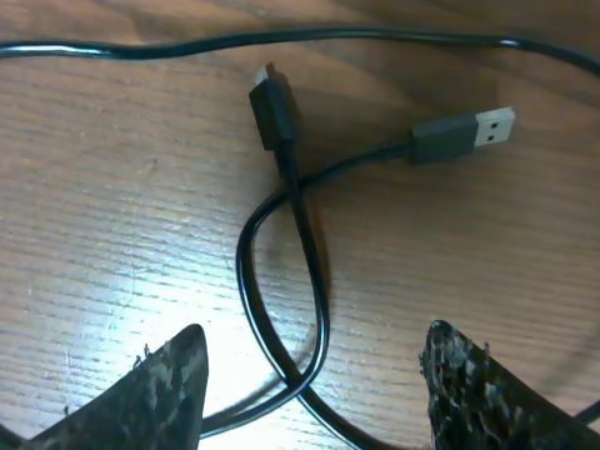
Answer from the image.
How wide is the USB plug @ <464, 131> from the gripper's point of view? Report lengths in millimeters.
Best guess: 14 millimeters.
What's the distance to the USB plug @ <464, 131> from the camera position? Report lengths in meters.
Its depth is about 0.141 meters.
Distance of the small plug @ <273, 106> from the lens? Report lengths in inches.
5.3 inches or so.
